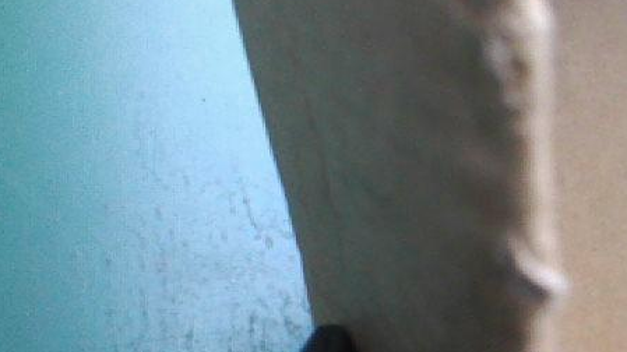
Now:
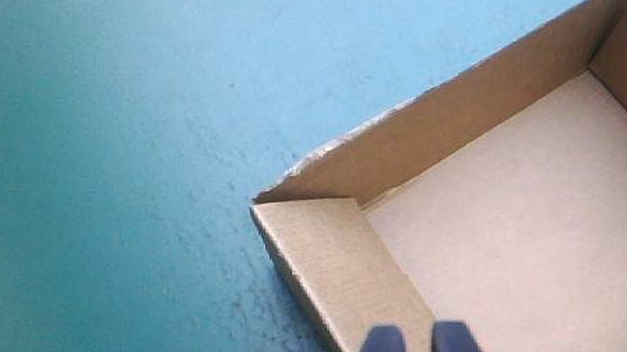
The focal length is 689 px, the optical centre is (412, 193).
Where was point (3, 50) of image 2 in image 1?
out of view
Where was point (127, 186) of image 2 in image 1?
[35, 175]
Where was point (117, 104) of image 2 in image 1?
[63, 77]
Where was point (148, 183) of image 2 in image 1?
[61, 180]
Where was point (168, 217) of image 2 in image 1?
[69, 227]
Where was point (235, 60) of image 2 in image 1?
[218, 73]
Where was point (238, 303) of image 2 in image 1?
out of view
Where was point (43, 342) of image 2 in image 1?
out of view
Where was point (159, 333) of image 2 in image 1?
out of view
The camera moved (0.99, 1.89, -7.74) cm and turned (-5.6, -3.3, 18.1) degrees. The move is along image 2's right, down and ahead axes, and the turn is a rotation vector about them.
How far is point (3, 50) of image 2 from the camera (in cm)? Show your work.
In image 1: out of view, so can't triangulate
Estimated depth ≈ 50.5 cm
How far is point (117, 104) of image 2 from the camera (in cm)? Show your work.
In image 1: (63, 77)
Lens distortion: small
With the camera's turn undone = (63, 77) rotated by (5.6, 3.3, -18.1) degrees = (78, 119)
Parallax in x = 78 − 117 = -39 px
Pixels from centre = 78 − 412 = -334 px
Depth = (focal length × move right − pixels from centre × move ahead) ÷ parallax = (689 × 0.99 − (-334) × (-7.74)) ÷ (-39) = (682.11 − 2585.16) ÷ (-39) = -1903.05 ÷ (-39) = 48.8 cm
